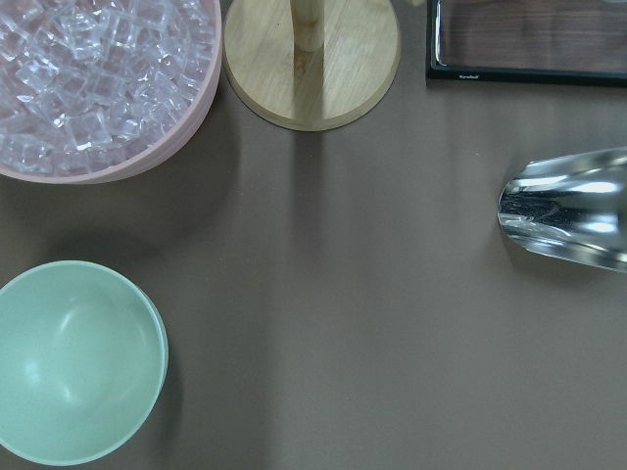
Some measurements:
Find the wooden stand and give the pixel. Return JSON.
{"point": [312, 60]}

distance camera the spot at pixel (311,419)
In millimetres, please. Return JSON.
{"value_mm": 356}

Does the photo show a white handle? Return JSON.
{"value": false}

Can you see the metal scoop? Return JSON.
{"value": true}

